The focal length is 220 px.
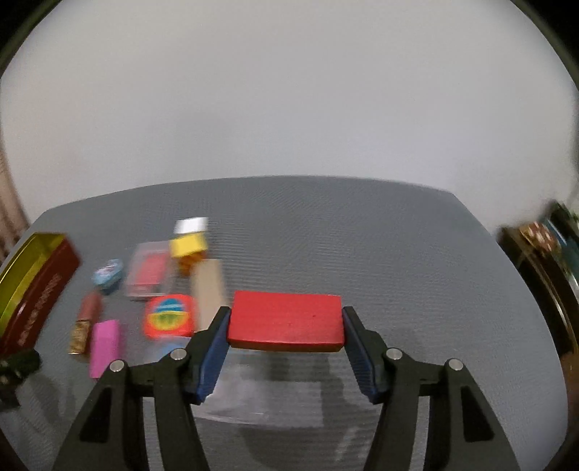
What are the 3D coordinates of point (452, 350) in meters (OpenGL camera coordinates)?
(0.155, -0.100, -0.152)

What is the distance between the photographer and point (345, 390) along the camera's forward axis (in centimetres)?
13.8

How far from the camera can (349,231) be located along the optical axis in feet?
0.91

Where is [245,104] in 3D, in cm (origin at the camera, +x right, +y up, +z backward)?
(-7.5, 23.4, -31.7)

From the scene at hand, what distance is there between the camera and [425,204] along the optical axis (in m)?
0.34

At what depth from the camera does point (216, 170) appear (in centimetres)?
38.6

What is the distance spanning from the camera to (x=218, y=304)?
174 mm

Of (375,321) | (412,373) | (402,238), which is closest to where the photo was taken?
(412,373)

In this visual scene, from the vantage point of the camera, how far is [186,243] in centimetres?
21.0

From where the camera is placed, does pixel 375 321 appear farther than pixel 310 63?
No

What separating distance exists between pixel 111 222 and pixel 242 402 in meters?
0.36

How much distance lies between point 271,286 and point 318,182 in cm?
23.4

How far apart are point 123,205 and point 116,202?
0.114 feet

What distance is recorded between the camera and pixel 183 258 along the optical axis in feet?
0.66

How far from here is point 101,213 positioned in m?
0.32

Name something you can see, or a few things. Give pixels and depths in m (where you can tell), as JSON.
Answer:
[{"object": "clear plastic box", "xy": [261, 395]}, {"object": "red block", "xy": [286, 321], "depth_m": 0.112}]

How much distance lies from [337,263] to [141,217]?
1.001ft

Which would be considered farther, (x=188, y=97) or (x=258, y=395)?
(x=188, y=97)
